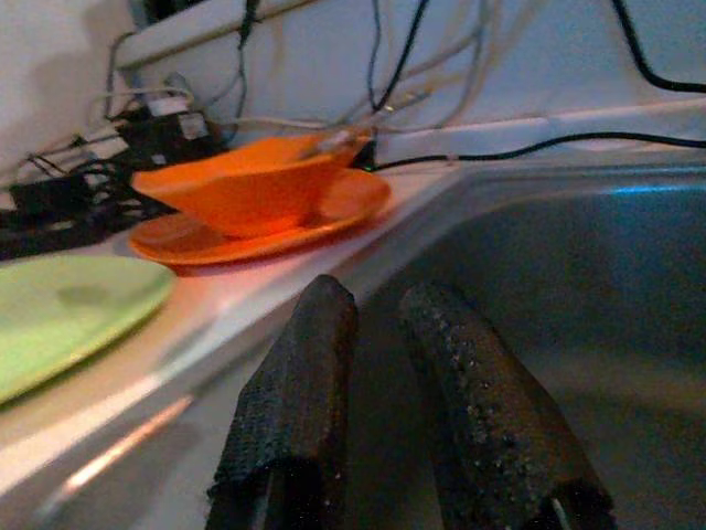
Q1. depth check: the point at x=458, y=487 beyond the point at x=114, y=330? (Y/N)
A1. N.

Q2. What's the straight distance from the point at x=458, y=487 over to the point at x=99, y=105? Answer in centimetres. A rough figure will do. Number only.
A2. 83

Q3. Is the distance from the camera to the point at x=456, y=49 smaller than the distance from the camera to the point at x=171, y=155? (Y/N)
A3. Y.

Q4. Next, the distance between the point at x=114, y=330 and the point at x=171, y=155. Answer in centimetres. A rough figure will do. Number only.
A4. 44

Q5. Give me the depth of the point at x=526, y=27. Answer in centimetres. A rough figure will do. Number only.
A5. 37

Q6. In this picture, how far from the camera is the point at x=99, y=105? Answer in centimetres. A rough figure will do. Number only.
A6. 72

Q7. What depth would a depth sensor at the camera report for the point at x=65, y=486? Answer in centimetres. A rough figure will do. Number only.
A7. 14

